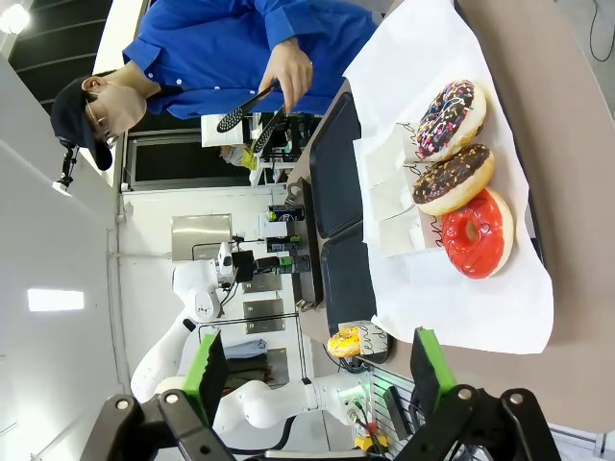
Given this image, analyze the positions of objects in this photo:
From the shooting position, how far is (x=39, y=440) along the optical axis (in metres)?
1.66

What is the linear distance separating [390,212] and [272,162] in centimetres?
272.0

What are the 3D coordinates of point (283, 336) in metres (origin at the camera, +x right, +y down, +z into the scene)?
(-0.237, 0.970, 3.305)

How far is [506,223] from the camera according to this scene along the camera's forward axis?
0.28 m

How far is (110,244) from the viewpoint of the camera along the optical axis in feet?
10.39

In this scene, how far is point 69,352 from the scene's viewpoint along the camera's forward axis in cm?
229.2

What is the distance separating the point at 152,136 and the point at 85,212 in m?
1.56

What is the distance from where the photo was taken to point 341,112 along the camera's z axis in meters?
0.72

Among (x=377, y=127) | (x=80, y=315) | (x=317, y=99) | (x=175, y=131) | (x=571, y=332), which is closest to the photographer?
(x=571, y=332)

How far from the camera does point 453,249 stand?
34.0 cm

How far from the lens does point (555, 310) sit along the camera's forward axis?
0.26 meters

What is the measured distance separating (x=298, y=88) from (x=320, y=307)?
0.58 m

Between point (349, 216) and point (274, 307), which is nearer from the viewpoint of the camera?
point (349, 216)

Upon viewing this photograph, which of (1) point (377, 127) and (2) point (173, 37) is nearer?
(1) point (377, 127)

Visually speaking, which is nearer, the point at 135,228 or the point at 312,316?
the point at 312,316

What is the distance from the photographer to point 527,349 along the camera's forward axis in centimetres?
24.9

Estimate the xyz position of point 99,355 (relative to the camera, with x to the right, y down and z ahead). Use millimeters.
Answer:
(-1918, 1090, 2672)

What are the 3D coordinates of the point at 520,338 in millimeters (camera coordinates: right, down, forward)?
(191, 91, 264)

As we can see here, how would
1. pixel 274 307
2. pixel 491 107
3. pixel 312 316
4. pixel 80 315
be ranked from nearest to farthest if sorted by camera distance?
1. pixel 491 107
2. pixel 312 316
3. pixel 80 315
4. pixel 274 307

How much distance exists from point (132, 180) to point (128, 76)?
12.211ft

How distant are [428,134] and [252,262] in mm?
739

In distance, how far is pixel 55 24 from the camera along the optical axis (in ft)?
9.07

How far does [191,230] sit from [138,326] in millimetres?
1167
